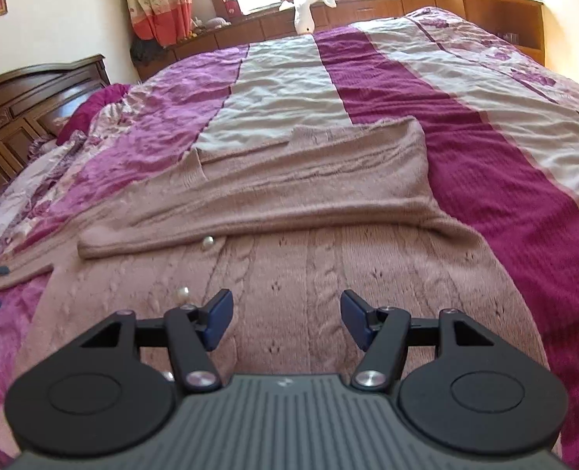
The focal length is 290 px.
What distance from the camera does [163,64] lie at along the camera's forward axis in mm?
1993

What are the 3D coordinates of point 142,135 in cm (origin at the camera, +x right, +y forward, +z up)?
(-40.7, 69.1, 27.3)

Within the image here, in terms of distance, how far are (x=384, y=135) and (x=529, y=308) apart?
247 millimetres

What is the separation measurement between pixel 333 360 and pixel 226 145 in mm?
404

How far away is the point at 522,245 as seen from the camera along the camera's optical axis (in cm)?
16.0

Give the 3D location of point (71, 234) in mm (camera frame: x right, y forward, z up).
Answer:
(-363, 381, -2)

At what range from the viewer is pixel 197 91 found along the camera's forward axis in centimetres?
86.6

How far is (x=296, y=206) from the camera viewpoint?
264 millimetres

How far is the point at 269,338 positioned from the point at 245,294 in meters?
0.043

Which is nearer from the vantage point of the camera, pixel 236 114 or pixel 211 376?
pixel 211 376

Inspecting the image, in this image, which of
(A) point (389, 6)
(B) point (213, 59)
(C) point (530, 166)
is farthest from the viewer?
(A) point (389, 6)

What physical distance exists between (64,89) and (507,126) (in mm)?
2092

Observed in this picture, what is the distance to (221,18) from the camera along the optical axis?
197.3 centimetres

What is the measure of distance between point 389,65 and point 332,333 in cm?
66.6

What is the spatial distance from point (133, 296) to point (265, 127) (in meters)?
0.357

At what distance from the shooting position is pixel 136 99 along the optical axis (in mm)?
1028

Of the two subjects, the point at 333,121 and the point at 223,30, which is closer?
the point at 333,121

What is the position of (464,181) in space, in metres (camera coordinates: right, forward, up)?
(0.167, 0.236, 0.050)

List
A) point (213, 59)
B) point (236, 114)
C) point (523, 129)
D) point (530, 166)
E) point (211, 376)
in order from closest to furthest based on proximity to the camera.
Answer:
point (211, 376), point (530, 166), point (523, 129), point (236, 114), point (213, 59)

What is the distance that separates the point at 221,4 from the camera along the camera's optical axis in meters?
1.966

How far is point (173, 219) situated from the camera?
31.4cm

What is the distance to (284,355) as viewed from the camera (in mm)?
160

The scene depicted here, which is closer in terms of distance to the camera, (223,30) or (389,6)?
(389,6)
